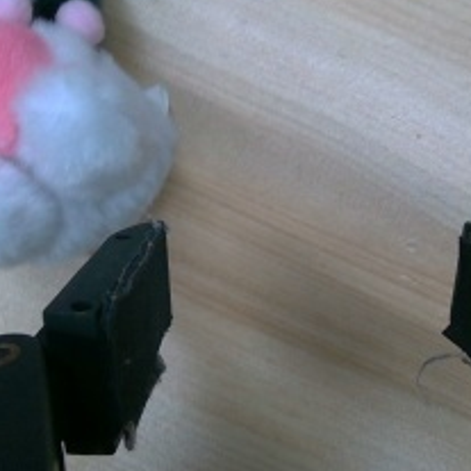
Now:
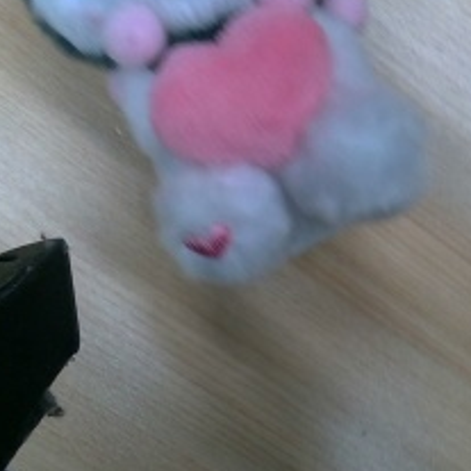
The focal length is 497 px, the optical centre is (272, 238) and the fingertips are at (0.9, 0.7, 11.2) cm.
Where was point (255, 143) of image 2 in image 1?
out of view
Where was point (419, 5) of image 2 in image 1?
[201, 24]
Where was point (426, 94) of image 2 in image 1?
[224, 97]
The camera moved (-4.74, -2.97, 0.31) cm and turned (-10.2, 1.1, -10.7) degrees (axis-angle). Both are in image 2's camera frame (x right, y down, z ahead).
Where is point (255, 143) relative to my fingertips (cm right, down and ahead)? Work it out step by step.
In image 1: out of view, so can't triangulate
Depth ≈ 8.0 cm
Right of the camera = (x − centre x) × depth ÷ focal length = (255 − 272) × 8.0 ÷ 497 = -0.3 cm
Down from the camera = (y − centre y) × depth ÷ focal length = (143 − 238) × 8.0 ÷ 497 = -1.5 cm
Offset = (right, down, depth) − fingertips = (-0.3, -1.5, 8.0) − (0.9, 0.7, 11.2) = (-1.2, -2.2, -3.2) cm
Between the fingers? no
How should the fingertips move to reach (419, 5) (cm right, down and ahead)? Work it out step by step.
In image 1: (201, 24)
Lens distortion: small
Without the rotation = (201, 24) rotated by (10.2, -1.1, 10.7) degrees = (238, -103)
Disparity in x = 238 − 419 = -181 px
Pixels from centre = 238 − 272 = -34 px
Depth = (focal length × move right − pixels from centre × move ahead) ÷ disparity = (497 × (-4.74) − (-34) × 0.31) ÷ (-181) = (-2355.78 − (-10.54)) ÷ (-181) = -2345.24 ÷ (-181) = 13.0 cm
Right of the camera = (x − centre x) × depth ÷ focal length = (419 − 272) × 13.0 ÷ 497 = 3.8 cm
Down from the camera = (y − centre y) × depth ÷ focal length = (5 − 238) × 13.0 ÷ 497 = -6.1 cm
Offset = (right, down, depth) − fingertips = (3.8, -6.1, 13.0) − (0.9, 0.7, 11.2) = (2.9, -6.8, 1.8) cm
Between the fingers? no
